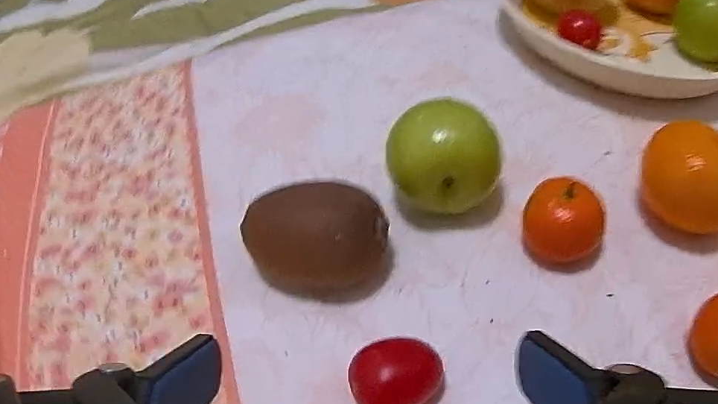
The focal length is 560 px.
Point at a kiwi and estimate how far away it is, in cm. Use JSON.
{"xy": [315, 238], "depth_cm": 22.8}
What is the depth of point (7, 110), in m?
0.698
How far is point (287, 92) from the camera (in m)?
0.346
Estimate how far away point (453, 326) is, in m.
0.231
